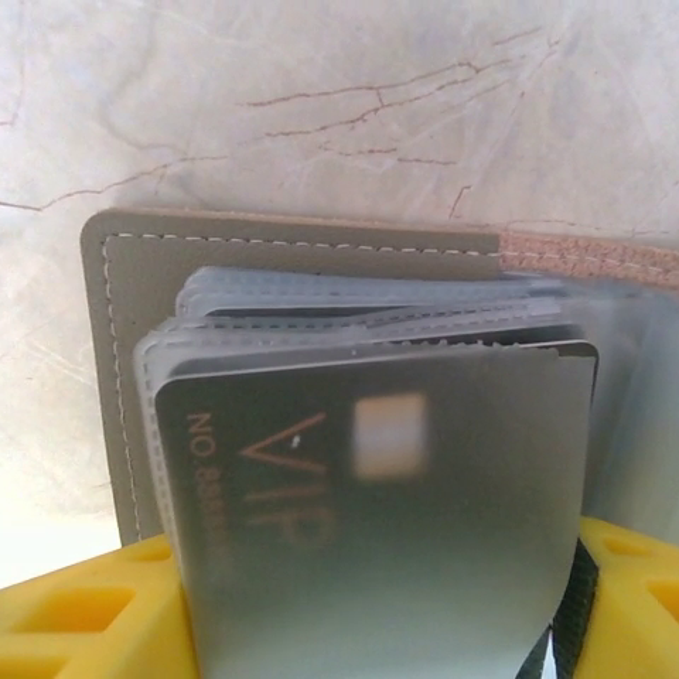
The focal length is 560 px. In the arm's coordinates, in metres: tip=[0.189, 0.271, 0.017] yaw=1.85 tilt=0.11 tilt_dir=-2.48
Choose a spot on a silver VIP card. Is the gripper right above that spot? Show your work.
Silver VIP card: pixel (385, 552)
Going straight down, the gripper lands at: (386, 551)
Gap right in the image ~ 0.001 m
Gap up in the image ~ 0.017 m
Image right, in the arm's axes = (cos(yaw), sin(yaw)) = (cos(1.85), sin(1.85)) = (-0.276, 0.961)
Image up, in the arm's axes = (-sin(yaw), cos(yaw)) = (-0.961, -0.276)
Move = gap right * image right + gap up * image up = 0.001 * (-0.276, 0.961) + 0.017 * (-0.961, -0.276) = (-0.017, -0.004) m
Goal = tip + move = (0.189, 0.271) + (-0.017, -0.004) = (0.172, 0.267) m
Length of the move = sqrt((-0.017)**2 + (-0.004)**2) = 0.017 m
Lined up (within 0.02 m)? 0.017 < 0.02, so yes
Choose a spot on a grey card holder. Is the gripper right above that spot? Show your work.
Grey card holder: pixel (116, 368)
Going straight down, the gripper lands at: (386, 551)
Gap right in the image ~ -0.042 m
Gap up in the image ~ 0.032 m
Image right, in the arm's axes = (cos(yaw), sin(yaw)) = (cos(1.85), sin(1.85)) = (-0.276, 0.961)
Image up, in the arm's axes = (-sin(yaw), cos(yaw)) = (-0.961, -0.276)
Move = gap right * image right + gap up * image up = -0.042 * (-0.276, 0.961) + 0.032 * (-0.961, -0.276) = (-0.019, -0.049) m
Goal = tip + move = (0.189, 0.271) + (-0.019, -0.049) = (0.170, 0.222) m
Length of the move = sqrt((-0.019)**2 + (-0.049)**2) = 0.053 m
Lined up (within 0.02 m)? 0.053 >= 0.02, so no
